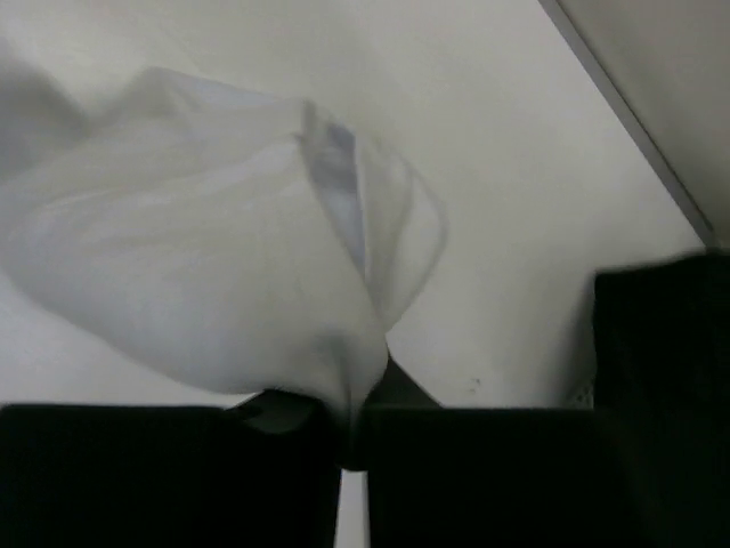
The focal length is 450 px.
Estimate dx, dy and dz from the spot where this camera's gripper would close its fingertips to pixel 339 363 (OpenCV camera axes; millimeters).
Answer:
(-2, 2, -47)

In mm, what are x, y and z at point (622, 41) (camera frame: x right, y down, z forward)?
(227, -211, 407)

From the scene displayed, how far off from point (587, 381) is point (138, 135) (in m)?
0.444

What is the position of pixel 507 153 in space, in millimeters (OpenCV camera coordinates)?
(120, -107, 407)

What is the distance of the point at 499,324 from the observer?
1.398 feet

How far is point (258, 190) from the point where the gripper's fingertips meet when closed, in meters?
0.155

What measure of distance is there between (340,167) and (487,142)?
142mm

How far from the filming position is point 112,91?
0.306m

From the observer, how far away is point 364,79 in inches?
14.17

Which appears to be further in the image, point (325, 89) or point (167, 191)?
point (325, 89)

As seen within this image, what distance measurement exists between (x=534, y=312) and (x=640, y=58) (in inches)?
9.97

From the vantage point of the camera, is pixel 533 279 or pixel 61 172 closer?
pixel 61 172

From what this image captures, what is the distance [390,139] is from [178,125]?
0.534 feet

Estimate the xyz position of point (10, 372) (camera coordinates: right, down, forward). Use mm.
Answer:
(-253, 71, 307)

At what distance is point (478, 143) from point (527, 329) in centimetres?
18.4

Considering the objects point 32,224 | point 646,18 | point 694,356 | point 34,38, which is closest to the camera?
point 32,224

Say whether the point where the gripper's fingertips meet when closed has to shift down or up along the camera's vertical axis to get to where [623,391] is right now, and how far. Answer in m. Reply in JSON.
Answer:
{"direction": "down", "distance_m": 0.071}

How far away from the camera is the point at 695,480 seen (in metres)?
0.301

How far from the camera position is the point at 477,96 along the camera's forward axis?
0.392 meters

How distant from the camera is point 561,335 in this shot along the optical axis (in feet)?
1.479

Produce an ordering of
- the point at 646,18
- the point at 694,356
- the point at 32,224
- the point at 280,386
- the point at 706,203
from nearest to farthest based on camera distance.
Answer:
the point at 280,386 < the point at 32,224 < the point at 694,356 < the point at 646,18 < the point at 706,203

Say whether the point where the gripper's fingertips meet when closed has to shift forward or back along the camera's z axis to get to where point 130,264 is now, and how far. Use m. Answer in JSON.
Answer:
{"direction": "forward", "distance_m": 0.089}

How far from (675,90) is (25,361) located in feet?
1.891

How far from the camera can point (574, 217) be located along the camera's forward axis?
43.8 centimetres

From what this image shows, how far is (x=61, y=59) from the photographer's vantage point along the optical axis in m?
0.296

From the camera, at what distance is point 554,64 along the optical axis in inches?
16.20

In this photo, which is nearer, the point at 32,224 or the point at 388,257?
the point at 32,224
